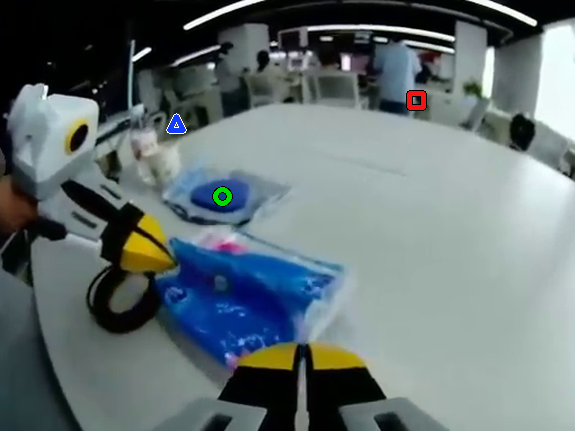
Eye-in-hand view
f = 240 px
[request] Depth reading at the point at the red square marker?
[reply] around 2.44 m
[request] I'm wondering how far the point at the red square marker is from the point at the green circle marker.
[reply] around 3.05 m
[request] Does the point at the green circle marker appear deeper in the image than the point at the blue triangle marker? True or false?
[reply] false
